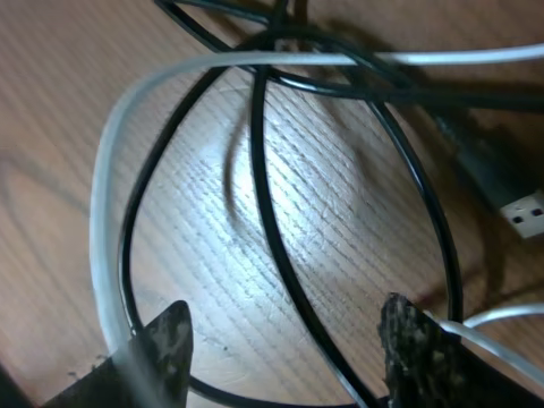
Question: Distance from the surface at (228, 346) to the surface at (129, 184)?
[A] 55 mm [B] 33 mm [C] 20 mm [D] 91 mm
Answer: D

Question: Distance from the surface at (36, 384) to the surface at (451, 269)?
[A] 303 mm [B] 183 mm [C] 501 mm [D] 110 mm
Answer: A

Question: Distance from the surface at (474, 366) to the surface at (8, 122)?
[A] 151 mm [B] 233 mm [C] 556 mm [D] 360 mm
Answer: B

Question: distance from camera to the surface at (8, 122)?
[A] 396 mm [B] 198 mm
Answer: B

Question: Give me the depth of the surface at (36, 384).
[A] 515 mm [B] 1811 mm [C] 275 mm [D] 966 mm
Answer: C

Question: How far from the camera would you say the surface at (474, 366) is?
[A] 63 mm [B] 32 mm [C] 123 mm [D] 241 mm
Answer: A

